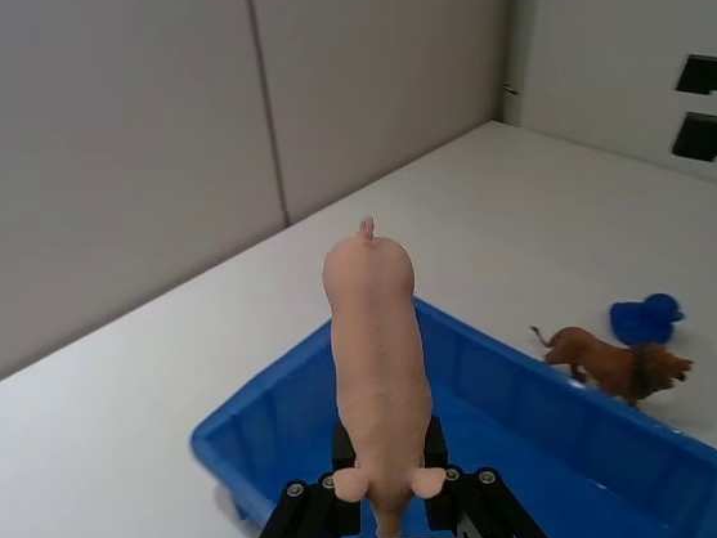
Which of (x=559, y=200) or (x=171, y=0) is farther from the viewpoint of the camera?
(x=559, y=200)

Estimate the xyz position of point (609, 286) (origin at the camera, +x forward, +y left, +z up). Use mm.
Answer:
(473, -238, -17)

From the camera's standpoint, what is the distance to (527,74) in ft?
2.44

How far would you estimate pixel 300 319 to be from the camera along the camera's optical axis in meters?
0.46

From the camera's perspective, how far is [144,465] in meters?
0.35

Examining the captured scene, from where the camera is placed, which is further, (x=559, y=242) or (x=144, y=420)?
(x=559, y=242)

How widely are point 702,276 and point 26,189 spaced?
1.945 feet

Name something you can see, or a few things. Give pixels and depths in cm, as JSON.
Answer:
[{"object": "doll", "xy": [375, 349], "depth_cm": 15.8}, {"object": "box", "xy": [236, 448], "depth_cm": 30.4}]

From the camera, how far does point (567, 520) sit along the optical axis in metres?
0.30

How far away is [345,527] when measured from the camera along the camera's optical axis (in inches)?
5.93

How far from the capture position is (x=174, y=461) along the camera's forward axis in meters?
0.35

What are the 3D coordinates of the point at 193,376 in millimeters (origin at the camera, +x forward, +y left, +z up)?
(411, 132, -86)

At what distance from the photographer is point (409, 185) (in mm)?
651

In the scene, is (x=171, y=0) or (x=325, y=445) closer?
(x=325, y=445)

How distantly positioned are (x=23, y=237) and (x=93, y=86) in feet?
0.41

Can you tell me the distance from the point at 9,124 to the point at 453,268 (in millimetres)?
384

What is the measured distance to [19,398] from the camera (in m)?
0.40

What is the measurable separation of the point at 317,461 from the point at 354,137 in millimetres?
402
